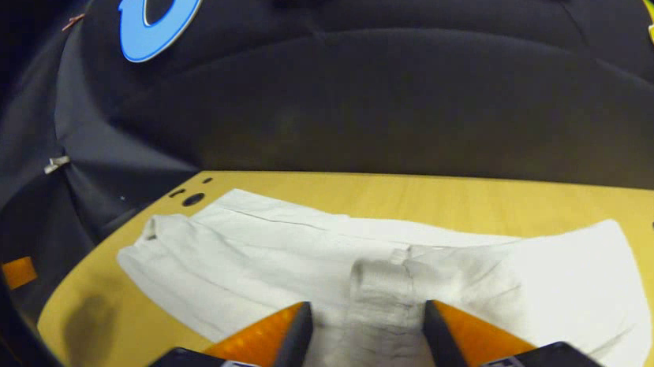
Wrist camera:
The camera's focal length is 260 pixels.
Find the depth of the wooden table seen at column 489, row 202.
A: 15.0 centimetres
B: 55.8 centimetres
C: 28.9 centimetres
C: 28.9 centimetres
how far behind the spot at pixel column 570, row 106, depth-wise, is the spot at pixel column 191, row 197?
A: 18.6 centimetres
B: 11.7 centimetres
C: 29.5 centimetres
C: 29.5 centimetres
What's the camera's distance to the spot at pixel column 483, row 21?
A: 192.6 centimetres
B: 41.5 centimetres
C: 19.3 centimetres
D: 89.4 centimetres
C: 19.3 centimetres
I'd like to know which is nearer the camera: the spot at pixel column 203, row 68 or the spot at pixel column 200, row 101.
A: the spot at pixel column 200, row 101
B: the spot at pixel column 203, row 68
B: the spot at pixel column 203, row 68
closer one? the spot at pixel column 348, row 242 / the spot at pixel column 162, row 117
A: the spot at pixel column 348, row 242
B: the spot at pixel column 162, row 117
A: the spot at pixel column 348, row 242
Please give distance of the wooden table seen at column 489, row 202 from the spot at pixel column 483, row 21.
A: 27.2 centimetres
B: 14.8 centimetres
A: 27.2 centimetres
